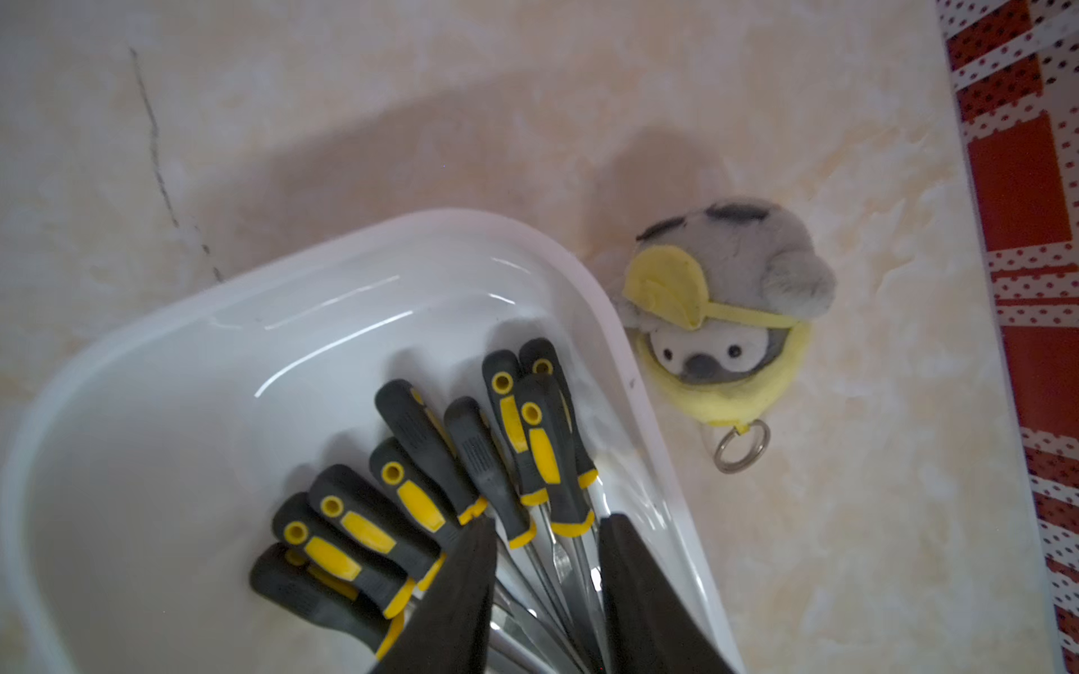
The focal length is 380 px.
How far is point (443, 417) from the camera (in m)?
0.167
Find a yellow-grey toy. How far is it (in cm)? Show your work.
Position in the image: (728, 286)
Opposite edges: (668, 220), (789, 384)
Apparent size = sqrt((789 - 668)^2 + (384 - 220)^2) = 204 px
True size ≈ 7.0 cm
Distance = focal length * true size / apparent size = 380 * 7.0 / 204 = 13.0 cm
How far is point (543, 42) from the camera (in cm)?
17.3
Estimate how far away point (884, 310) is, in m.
0.192
